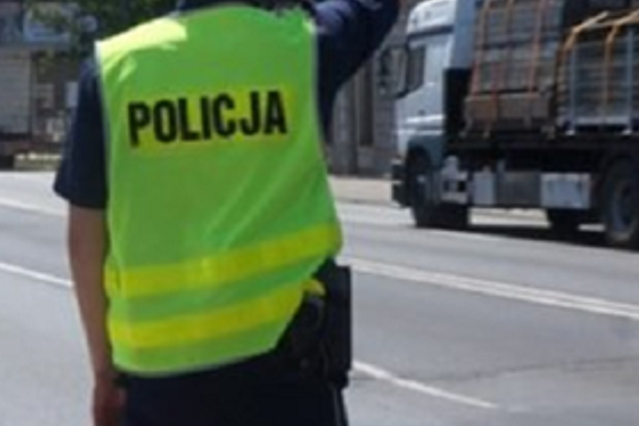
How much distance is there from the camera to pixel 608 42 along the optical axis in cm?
2833

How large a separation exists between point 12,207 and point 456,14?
553 inches

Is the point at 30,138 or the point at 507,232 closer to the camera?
the point at 507,232

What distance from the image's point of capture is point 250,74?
451 cm

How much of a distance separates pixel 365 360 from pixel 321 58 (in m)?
11.1

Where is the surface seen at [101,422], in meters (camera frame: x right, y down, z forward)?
(-0.40, 0.39, 4.69)

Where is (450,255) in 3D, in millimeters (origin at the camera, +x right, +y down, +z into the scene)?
(1404, 456, 27505)

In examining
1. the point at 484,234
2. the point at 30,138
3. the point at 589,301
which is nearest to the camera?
the point at 589,301

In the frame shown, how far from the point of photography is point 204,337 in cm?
446

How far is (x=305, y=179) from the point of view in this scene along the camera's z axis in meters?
4.54

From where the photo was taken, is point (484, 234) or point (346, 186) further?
point (346, 186)

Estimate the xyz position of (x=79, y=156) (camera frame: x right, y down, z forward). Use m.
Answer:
(-0.43, -0.10, 4.57)

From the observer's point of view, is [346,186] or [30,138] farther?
[30,138]

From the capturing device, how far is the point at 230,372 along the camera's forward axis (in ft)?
14.6

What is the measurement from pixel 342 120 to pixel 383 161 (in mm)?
4456

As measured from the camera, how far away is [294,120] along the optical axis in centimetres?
453

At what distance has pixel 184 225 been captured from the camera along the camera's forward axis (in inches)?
177

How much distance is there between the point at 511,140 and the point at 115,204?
2666cm

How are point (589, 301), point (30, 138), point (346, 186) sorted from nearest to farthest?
point (589, 301), point (346, 186), point (30, 138)

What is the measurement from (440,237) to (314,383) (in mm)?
27847

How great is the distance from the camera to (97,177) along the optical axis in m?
4.56

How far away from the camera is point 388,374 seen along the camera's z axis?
14857 mm

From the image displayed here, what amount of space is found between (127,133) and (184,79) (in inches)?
5.6
